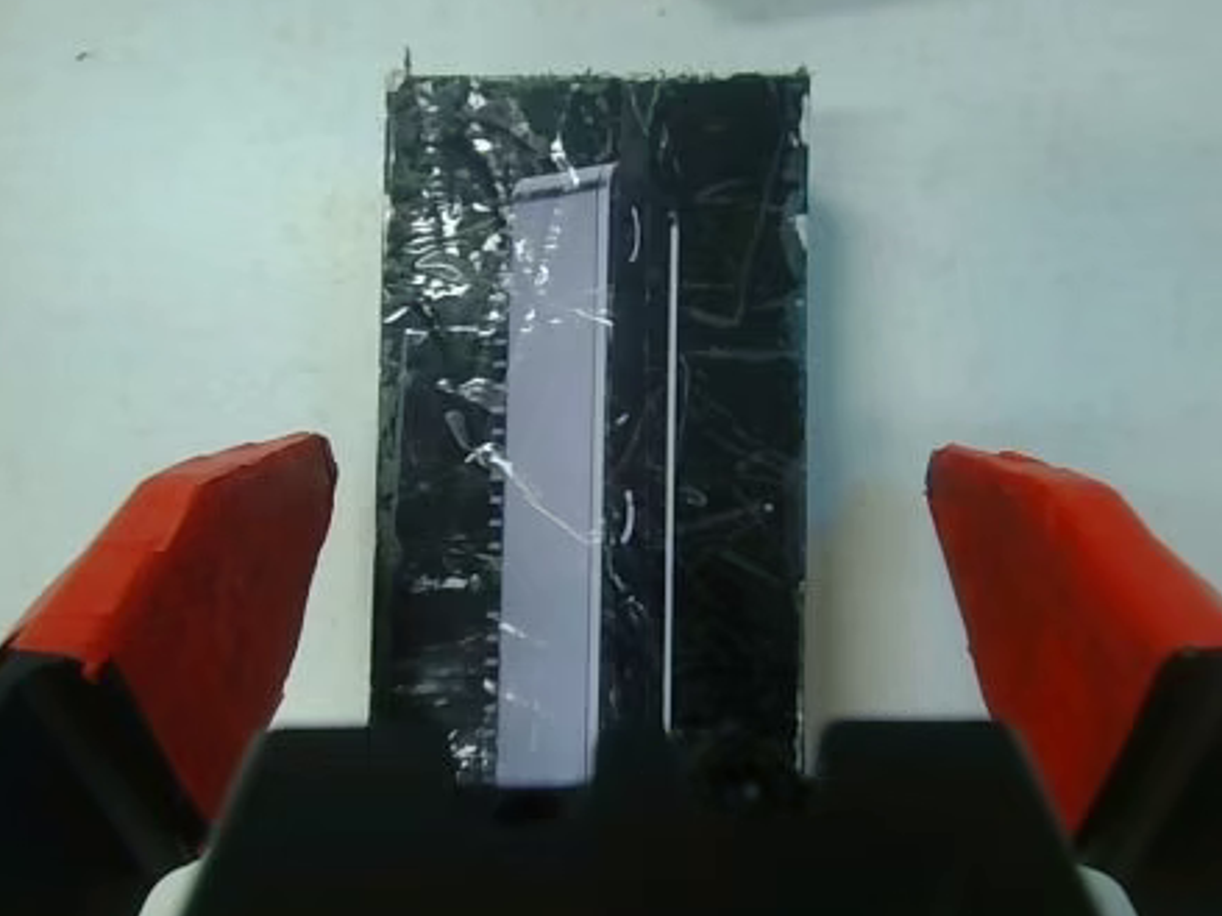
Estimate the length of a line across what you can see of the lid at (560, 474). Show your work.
Real size ≈ 1.3 cm
Endpoints: (493, 472), (602, 476)
Size in the image = √((602 - 493)² + (476 - 472)²) = 109 px
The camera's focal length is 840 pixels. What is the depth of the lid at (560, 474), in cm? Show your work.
Depth = focal length · real size / size in the image = 840 · 1.3 / 109 = 10.0 cm
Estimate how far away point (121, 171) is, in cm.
12.5
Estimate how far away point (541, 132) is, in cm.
10.1
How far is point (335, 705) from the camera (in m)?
0.130
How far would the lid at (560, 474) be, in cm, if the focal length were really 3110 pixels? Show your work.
Depth = focal length · real size / size in the image = 3110 · 1.3 / 109 = 37.1 cm
